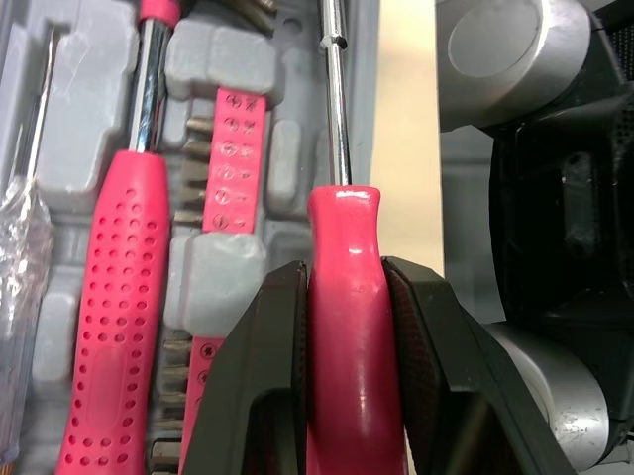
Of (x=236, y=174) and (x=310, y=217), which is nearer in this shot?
(x=310, y=217)

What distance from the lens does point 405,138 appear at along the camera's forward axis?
0.489ft

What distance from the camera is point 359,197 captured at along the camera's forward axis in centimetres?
9.0

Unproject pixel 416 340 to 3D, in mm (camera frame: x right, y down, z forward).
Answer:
(18, 18, 69)

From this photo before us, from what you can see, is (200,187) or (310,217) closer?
(310,217)

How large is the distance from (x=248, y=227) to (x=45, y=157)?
61 millimetres

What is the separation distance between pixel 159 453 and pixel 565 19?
0.295m

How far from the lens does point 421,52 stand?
15.3 cm

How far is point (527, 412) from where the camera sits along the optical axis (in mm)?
57

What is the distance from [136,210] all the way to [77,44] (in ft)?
0.173

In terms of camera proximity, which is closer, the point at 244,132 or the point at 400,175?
the point at 244,132

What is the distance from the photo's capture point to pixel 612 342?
218 mm

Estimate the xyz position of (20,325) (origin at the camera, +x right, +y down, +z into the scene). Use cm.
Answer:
(-8.3, 2.5, 10.9)

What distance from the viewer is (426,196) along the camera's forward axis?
150 mm

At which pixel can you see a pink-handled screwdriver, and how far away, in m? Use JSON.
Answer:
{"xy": [341, 237], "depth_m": 0.088}

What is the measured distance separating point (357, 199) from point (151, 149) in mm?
68

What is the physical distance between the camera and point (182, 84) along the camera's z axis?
0.120 meters

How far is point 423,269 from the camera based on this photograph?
0.279 ft
